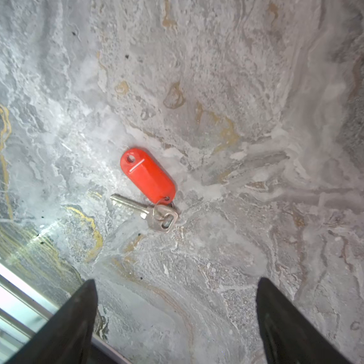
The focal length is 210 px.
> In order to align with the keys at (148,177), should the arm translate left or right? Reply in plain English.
With respect to the fingers, the keys at (148,177) is located on the left.
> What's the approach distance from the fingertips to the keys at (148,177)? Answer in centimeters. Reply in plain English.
Counting only the direction the gripper points, the keys at (148,177) is ahead of the jaw tips by 7.5cm.
